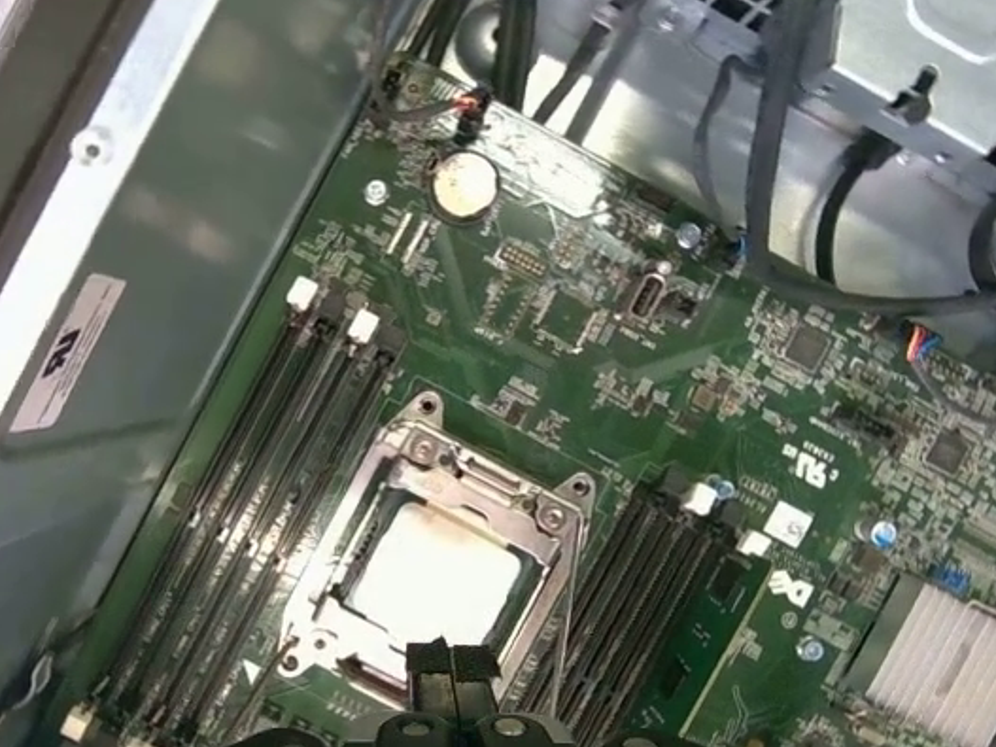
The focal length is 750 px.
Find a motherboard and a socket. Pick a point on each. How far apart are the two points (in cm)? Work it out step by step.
Motherboard: at (787, 553), depth: about 24.7 cm
Socket: at (437, 572), depth: about 23.7 cm
Offset in the image plane: about 11.7 cm
Depth offset = 24.7 - 23.7 = 1.0 cm
Distance = sqrt(offset in the image plane^2 + depth offset^2) = sqrt(11.7^2 + 1.0^2) = 11.7 cm
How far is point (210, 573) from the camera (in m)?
0.242
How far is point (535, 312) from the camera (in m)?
0.243
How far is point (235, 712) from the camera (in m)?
0.245
